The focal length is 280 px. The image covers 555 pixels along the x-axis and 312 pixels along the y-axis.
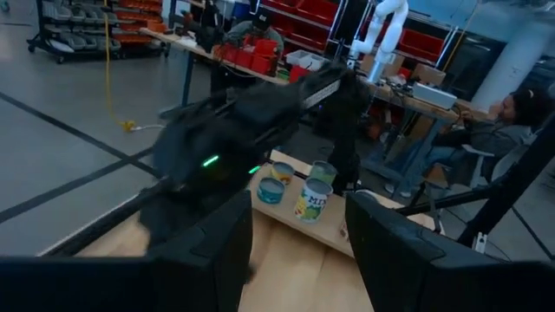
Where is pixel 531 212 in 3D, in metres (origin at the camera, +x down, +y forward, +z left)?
(0.627, 3.208, -2.909)

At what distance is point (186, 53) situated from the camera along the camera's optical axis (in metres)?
3.042

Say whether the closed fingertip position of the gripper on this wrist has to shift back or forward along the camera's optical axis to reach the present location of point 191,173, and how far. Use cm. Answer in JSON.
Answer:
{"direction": "forward", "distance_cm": 14.9}

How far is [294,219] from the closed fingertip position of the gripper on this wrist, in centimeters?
53.8

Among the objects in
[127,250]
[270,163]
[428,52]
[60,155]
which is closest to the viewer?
[127,250]

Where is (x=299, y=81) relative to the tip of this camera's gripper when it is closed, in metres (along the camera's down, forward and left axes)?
(-0.125, 0.278, -0.018)

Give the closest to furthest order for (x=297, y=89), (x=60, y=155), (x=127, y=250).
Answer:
(x=297, y=89), (x=127, y=250), (x=60, y=155)

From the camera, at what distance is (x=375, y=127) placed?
2.873 metres

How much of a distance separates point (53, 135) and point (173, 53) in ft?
10.492

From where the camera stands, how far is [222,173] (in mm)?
289

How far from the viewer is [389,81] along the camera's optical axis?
2.334m

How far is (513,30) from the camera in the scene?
12.696ft

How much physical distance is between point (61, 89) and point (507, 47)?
5.567 m

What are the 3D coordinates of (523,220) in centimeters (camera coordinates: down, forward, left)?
(66.7, 298.6, -262.5)

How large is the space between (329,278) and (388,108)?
256.5cm

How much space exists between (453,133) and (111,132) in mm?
2881

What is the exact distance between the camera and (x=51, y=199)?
1.601m

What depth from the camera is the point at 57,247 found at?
1.439 ft

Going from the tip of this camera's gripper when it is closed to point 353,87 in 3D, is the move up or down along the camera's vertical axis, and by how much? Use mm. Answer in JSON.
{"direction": "up", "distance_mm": 145}

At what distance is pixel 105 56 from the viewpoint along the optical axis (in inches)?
147.55

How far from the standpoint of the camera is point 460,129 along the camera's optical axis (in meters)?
2.338

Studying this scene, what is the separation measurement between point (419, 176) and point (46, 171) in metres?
2.893

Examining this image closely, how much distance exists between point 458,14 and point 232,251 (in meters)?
5.091

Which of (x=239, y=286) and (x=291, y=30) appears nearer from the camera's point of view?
(x=239, y=286)

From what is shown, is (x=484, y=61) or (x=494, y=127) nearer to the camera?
(x=494, y=127)

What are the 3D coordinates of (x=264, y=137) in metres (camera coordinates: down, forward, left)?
(-0.023, 0.306, 0.017)

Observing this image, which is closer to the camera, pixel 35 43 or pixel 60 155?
pixel 60 155
